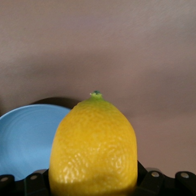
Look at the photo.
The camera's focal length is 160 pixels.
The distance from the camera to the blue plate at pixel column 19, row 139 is 26.7 centimetres.
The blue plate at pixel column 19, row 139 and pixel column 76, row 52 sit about 17.0 centimetres from each other.
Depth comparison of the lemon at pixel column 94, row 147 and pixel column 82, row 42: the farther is pixel column 82, row 42.
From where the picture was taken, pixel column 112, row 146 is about 9.4 centimetres away.
